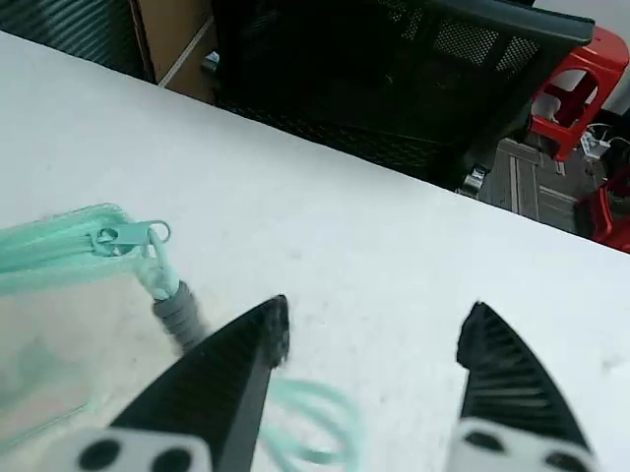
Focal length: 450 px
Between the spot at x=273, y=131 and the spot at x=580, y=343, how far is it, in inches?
approx 15.6 in
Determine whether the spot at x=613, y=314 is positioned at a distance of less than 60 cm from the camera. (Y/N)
Y.
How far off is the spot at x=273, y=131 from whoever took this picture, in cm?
The camera is 53.8 cm from the spot at x=273, y=131.
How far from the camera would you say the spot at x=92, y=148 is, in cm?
Close to 47.0 cm.
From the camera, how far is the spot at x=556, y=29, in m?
0.537 m from the camera.
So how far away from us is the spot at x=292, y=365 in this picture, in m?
0.366 m, roughly.
